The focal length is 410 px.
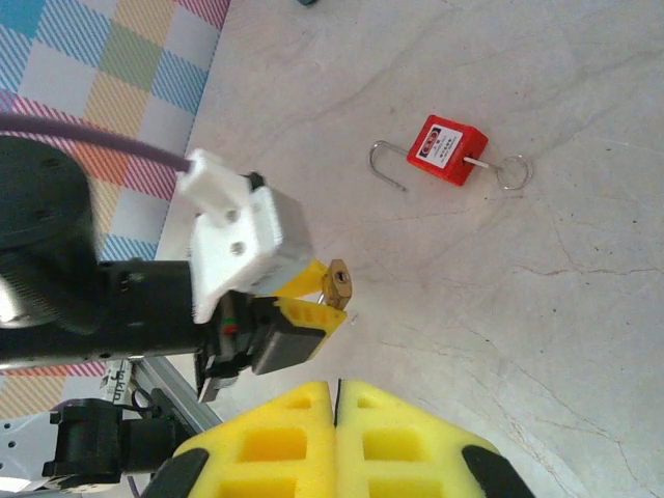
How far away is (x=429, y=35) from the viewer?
35.1cm

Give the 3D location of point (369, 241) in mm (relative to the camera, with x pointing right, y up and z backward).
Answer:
(36, 8, -348)

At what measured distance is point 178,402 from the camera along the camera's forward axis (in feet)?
1.763

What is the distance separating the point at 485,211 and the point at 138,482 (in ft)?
1.830

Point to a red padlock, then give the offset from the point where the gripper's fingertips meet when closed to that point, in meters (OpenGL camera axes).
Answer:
(446, 150), offset (0.082, 0.105, -0.192)

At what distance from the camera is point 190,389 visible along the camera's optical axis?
1.720ft

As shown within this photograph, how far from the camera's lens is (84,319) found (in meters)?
0.190

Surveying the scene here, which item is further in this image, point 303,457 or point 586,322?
point 586,322

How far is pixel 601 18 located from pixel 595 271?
157 mm

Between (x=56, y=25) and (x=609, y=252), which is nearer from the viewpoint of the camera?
(x=609, y=252)

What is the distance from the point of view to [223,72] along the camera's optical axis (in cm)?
68.5

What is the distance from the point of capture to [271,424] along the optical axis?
0.071 m

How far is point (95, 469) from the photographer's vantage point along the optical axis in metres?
0.413

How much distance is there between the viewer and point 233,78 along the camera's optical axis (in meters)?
0.648

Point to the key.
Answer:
(337, 385)

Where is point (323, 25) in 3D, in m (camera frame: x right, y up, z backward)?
(-0.005, 0.269, -0.483)

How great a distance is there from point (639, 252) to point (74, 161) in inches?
10.70

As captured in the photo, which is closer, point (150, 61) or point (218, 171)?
point (218, 171)
